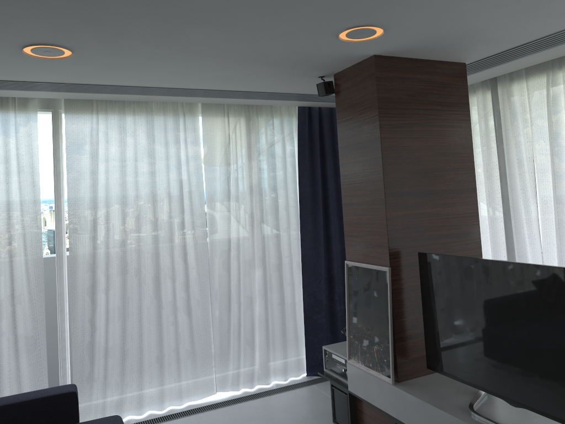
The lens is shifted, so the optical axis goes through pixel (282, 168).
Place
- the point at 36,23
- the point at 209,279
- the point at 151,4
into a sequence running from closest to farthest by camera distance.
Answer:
1. the point at 151,4
2. the point at 36,23
3. the point at 209,279

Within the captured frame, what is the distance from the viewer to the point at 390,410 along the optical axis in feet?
9.75

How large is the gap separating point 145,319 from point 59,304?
2.23 feet

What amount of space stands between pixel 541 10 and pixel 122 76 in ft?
8.30

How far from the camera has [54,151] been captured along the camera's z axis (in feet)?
12.9

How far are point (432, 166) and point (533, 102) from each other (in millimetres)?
1198

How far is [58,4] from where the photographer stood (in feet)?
6.83

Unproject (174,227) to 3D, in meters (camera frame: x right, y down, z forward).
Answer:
(-0.92, 0.51, 4.18)

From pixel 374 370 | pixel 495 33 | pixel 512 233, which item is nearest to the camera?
pixel 495 33

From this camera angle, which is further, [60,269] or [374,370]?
[60,269]

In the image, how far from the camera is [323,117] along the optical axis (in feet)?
15.9

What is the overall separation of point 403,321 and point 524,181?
1671 mm

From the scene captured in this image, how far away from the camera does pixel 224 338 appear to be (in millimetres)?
4255

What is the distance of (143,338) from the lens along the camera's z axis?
3.96 metres

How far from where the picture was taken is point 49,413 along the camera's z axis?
312cm

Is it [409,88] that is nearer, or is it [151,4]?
[151,4]

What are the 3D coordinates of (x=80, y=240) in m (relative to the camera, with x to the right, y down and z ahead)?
(-1.59, 0.57, 3.85)

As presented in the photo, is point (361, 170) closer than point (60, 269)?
Yes

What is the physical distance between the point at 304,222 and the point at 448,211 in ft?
5.50

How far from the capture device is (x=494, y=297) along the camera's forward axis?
2501 mm

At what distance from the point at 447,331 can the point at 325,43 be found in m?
1.81

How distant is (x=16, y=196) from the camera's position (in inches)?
147

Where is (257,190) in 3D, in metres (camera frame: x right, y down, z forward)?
(-0.23, 0.20, 4.52)
